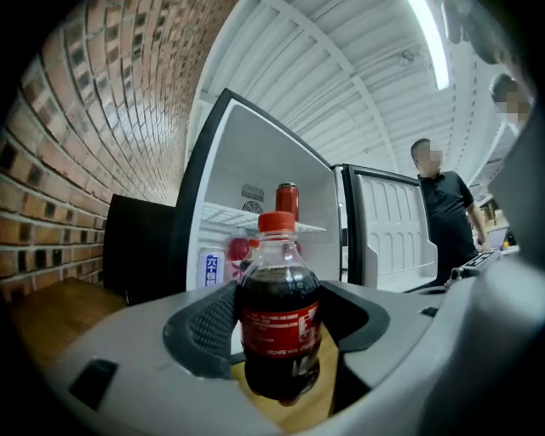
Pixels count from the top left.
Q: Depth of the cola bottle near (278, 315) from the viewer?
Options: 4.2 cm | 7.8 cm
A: 7.8 cm
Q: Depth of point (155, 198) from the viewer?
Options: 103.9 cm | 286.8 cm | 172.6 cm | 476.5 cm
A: 103.9 cm
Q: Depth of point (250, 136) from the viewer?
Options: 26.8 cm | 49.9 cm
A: 26.8 cm
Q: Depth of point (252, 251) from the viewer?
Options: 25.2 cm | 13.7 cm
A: 25.2 cm
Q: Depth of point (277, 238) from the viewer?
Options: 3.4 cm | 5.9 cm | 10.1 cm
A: 10.1 cm
